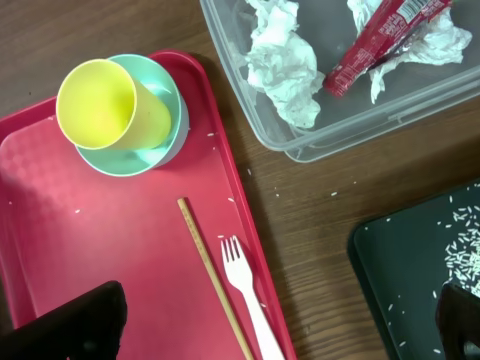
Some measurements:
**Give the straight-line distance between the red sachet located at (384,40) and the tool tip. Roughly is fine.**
269 mm.

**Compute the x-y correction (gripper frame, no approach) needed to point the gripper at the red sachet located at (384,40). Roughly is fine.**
Right by 91 mm / up by 64 mm.

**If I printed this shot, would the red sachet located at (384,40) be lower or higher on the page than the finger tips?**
Higher.

